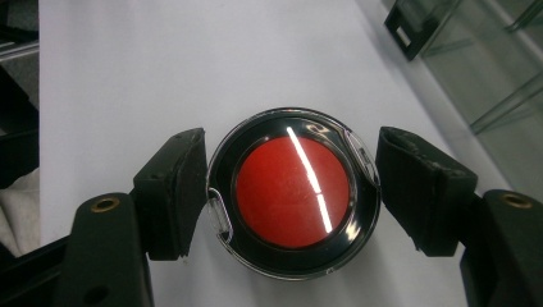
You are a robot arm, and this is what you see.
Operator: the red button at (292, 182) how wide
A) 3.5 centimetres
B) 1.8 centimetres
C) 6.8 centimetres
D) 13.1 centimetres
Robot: A
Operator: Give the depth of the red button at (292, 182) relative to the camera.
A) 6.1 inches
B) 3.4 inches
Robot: B
